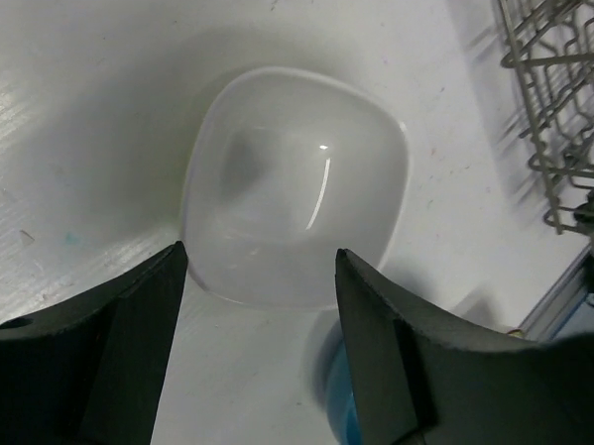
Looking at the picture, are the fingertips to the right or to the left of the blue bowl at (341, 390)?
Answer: left
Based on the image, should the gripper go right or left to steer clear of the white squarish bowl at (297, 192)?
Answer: left
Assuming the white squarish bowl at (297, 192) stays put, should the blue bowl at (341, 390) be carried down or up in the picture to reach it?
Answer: up
